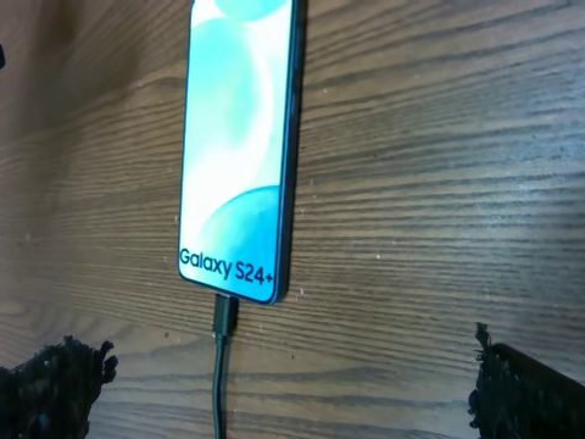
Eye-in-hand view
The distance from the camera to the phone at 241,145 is 0.198 metres.
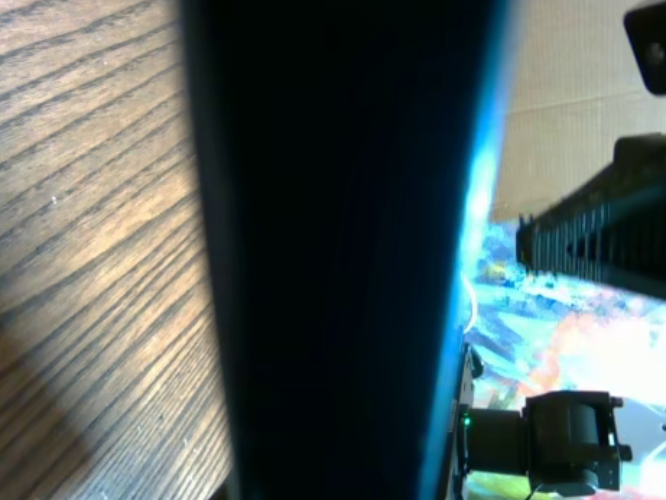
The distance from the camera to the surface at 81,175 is 0.138 metres.
